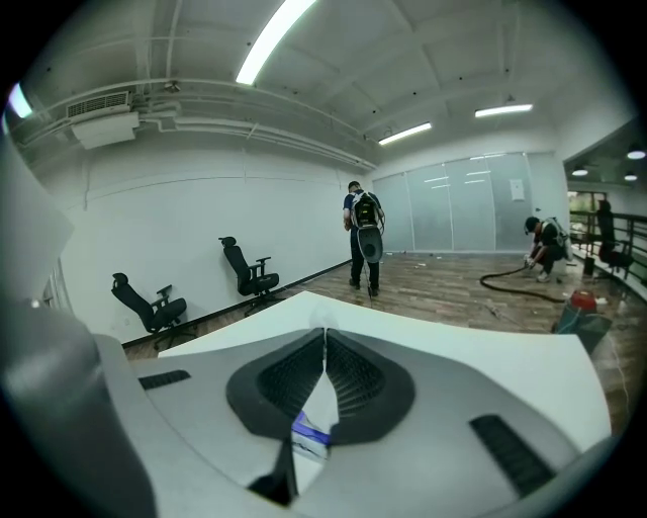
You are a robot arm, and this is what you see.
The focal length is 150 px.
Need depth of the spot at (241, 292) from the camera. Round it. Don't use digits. one hundred eighty-nine centimetres
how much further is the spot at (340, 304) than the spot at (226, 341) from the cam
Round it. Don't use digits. fourteen centimetres
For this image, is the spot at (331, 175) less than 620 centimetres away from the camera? yes
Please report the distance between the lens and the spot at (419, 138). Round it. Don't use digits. three hundred four centimetres
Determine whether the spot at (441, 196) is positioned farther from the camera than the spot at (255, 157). yes
